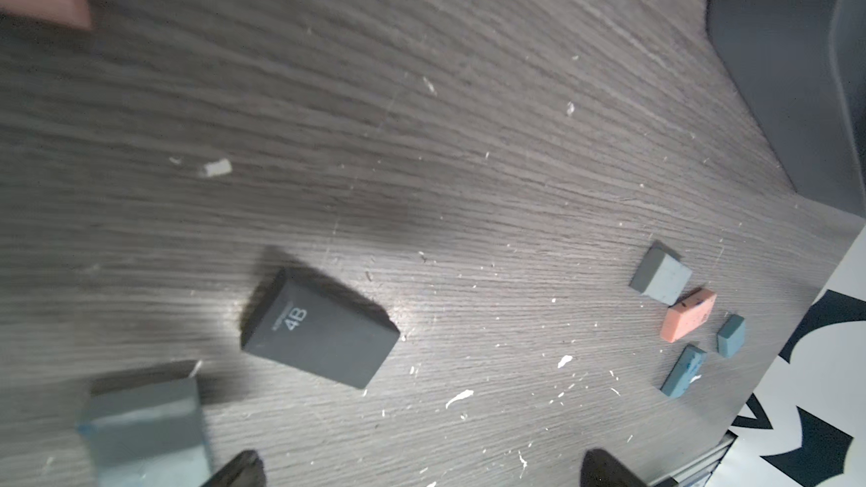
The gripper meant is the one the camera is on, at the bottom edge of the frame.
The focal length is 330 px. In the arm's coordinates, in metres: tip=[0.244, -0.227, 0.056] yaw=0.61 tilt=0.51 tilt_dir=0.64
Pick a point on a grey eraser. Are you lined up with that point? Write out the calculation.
Grey eraser: at (144, 445)
Where the gripper would land: (369, 388)
Offset right in the image: about -0.066 m
Offset up in the image: about 0.009 m (as if seen from straight overhead; perspective puts the point's pixel below the landing spot)
Image right, in the arm's axes = (cos(yaw), sin(yaw)) = (cos(0.61), sin(0.61)) = (0.820, 0.573)
Image up, in the arm's axes = (-sin(yaw), cos(yaw)) = (-0.573, 0.820)
Move = offset right * image right + offset up * image up = -0.066 * (0.820, 0.573) + 0.009 * (-0.573, 0.820) = (-0.059, -0.030) m
New position = tip + move = (0.244, -0.227) + (-0.059, -0.030) = (0.185, -0.257) m
Distance to move = sqrt((-0.059)^2 + (-0.030)^2) = 0.066 m
Lined up (within 0.02 m)? 0.066 >= 0.02, so no
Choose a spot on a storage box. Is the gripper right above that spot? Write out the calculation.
Storage box: at (797, 90)
Where the gripper would land: (369, 388)
Offset right in the image: about 0.202 m
Offset up in the image: about 0.095 m
Image right, in the arm's axes = (cos(yaw), sin(yaw)) = (cos(0.61), sin(0.61)) = (0.820, 0.573)
Image up, in the arm's axes = (-sin(yaw), cos(yaw)) = (-0.573, 0.820)
Move = offset right * image right + offset up * image up = 0.202 * (0.820, 0.573) + 0.095 * (-0.573, 0.820) = (0.111, 0.194) m
New position = tip + move = (0.244, -0.227) + (0.111, 0.194) = (0.355, -0.033) m
Distance to move = sqrt(0.111^2 + 0.194^2) = 0.224 m
Lined up (within 0.02 m)? 0.224 >= 0.02, so no
